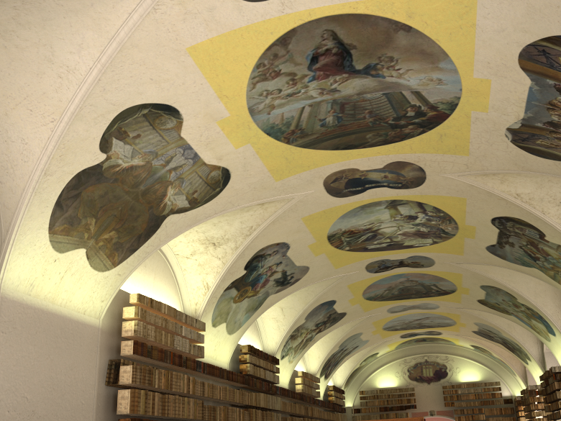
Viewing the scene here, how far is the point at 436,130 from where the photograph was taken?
12.6 meters

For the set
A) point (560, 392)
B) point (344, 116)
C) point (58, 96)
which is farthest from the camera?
point (560, 392)

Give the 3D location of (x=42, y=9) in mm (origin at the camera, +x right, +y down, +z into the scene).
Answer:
(-3041, -2562, 8213)

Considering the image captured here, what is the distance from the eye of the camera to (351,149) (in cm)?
1354

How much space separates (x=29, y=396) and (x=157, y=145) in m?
4.60

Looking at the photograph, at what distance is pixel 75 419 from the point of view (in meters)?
11.6

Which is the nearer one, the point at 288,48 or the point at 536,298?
the point at 288,48

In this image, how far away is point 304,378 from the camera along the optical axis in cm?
2797

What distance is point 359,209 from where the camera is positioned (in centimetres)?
1696

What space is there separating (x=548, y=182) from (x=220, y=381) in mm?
10514

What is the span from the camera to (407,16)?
9.26 metres

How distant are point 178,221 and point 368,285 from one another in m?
12.5

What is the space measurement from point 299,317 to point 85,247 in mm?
13518

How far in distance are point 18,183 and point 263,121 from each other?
14.3 ft

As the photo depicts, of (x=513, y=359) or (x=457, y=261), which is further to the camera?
(x=513, y=359)

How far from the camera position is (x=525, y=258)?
18.4 meters

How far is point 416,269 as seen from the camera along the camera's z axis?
906 inches

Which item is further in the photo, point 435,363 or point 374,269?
point 435,363

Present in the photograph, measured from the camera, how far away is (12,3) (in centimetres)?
793

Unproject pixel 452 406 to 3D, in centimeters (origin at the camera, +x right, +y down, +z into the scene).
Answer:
(1024, 1163, 3776)

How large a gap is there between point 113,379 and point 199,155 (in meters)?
5.02

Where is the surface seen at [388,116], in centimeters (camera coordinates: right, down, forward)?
(209, -181, 1222)

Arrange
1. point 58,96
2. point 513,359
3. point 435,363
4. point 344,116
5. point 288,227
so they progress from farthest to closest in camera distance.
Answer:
point 435,363
point 513,359
point 288,227
point 344,116
point 58,96
